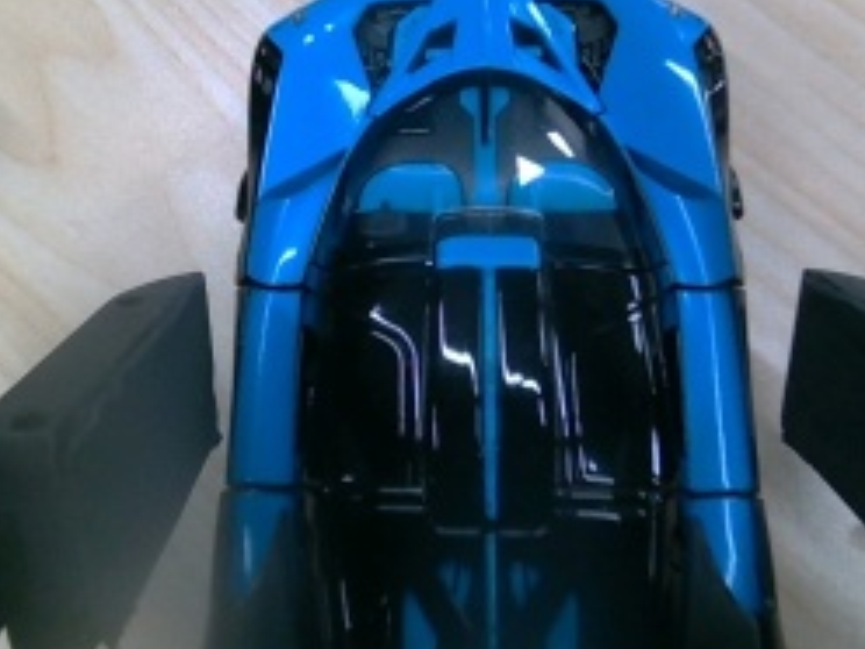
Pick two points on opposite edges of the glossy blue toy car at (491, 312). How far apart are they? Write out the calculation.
Physical span ≈ 6.1 cm
Edges: (242, 312), (741, 312)
Apparent span = 741 − 242 = 499 px
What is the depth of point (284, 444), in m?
0.083
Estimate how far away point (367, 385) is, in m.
0.077
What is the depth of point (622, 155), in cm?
10.0
